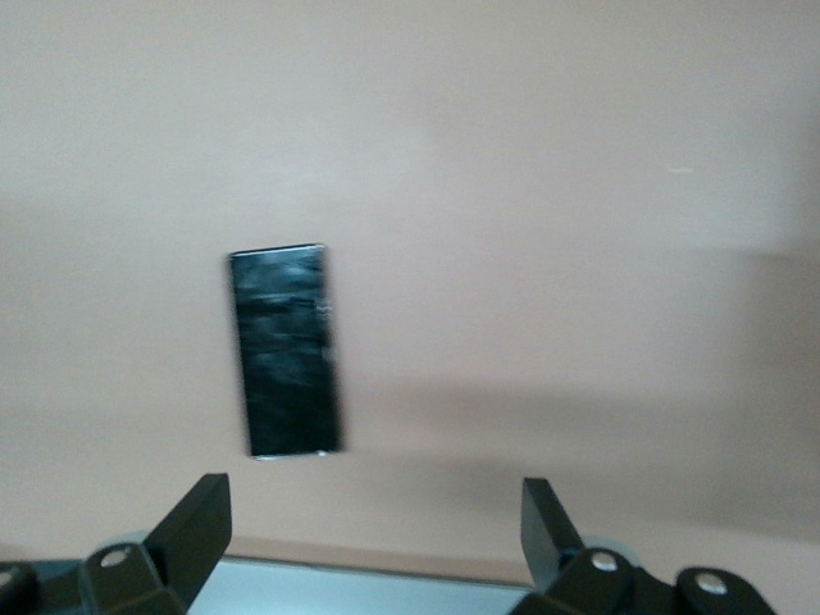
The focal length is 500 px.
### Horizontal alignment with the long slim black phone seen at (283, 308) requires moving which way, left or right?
Left

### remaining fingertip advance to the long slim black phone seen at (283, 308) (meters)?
0.220 m

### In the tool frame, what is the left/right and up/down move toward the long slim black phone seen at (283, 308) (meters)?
0.086 m to the left / 0.036 m up

